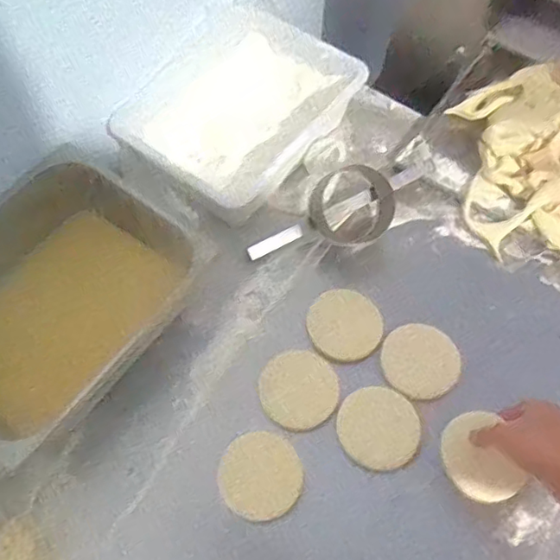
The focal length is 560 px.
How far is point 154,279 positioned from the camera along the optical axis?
0.753 m

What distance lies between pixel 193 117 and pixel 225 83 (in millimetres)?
78

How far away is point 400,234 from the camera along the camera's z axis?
0.799 meters

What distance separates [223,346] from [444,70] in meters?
0.603

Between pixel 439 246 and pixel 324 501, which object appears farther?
pixel 439 246

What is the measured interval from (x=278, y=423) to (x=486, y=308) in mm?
321

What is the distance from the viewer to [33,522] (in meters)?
0.597

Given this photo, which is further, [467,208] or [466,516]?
[467,208]

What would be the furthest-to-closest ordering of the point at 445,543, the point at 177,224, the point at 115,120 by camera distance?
the point at 115,120 > the point at 177,224 > the point at 445,543

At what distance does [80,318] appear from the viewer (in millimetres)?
723

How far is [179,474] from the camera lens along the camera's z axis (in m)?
0.641

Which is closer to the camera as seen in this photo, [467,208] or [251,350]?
[251,350]

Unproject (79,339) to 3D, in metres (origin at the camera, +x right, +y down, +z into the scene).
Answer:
(-0.257, 0.076, 0.717)

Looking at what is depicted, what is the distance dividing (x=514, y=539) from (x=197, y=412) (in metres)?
0.381

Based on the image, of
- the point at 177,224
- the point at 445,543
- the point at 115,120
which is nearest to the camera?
the point at 445,543

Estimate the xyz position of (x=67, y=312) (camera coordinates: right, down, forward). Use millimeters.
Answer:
(-273, 42, 719)

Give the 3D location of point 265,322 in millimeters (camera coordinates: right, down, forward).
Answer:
(-19, 56, 726)

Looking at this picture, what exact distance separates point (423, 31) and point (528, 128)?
0.235 m

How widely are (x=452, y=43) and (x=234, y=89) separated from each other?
353 mm

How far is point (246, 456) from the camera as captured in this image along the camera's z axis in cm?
62.9

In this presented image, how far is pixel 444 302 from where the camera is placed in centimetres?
76.9

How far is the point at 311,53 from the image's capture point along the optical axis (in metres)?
0.869

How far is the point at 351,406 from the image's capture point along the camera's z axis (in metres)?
0.673
